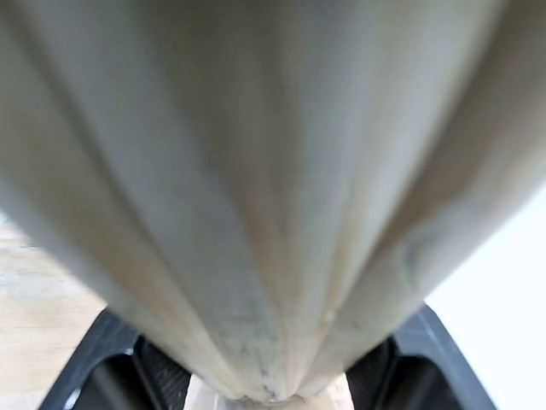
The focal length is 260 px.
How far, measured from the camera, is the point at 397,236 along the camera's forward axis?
134 mm

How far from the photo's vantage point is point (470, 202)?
0.436 feet

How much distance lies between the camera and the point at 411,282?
14.2cm

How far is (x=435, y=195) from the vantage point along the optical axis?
0.431 feet

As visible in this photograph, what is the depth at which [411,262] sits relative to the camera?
138mm

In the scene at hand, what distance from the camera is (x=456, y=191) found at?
131 millimetres

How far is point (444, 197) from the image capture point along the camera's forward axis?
132mm

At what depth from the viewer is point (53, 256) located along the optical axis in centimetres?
13.7

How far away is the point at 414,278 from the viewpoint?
14.1 centimetres
